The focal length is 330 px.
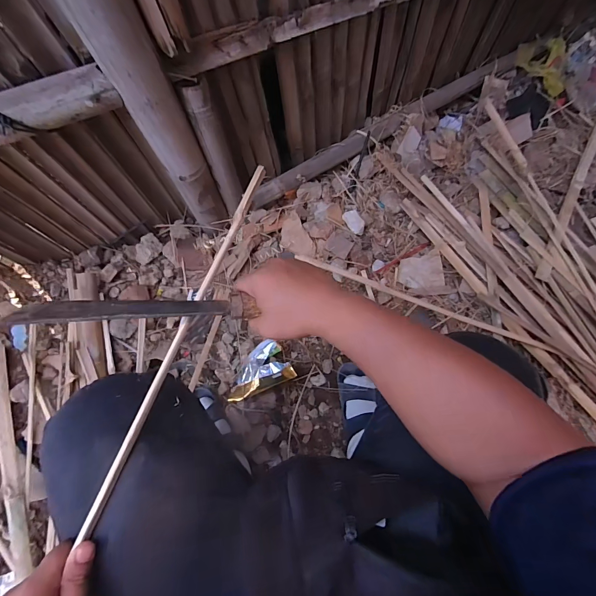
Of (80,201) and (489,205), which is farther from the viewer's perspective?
(489,205)

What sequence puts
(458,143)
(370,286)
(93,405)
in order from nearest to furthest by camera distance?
(93,405), (370,286), (458,143)

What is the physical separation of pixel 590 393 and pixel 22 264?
1236 millimetres

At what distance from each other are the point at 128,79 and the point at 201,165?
197 millimetres

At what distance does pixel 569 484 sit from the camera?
22.8 centimetres

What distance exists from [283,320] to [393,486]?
0.19m

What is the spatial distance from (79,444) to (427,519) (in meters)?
0.34

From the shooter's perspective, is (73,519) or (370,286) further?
(370,286)

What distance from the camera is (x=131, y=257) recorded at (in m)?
0.77

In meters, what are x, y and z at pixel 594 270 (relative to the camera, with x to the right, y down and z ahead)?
(0.653, -0.060, 0.731)

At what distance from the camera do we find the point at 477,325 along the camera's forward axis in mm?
740

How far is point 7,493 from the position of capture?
0.62 m

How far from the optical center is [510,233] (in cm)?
77.6

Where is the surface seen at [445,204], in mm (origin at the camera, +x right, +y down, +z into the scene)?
(347, -221, 781)

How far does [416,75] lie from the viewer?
2.602ft

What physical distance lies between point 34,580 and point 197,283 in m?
0.55

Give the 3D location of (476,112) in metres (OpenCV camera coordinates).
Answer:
(0.482, -0.500, 0.895)

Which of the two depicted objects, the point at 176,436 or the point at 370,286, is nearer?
the point at 176,436

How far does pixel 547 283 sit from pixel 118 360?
93.8 centimetres

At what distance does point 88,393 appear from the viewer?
369 millimetres

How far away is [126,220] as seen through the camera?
0.73 meters

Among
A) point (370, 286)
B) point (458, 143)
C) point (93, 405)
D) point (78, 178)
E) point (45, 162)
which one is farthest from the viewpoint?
point (458, 143)

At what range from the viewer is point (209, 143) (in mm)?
601
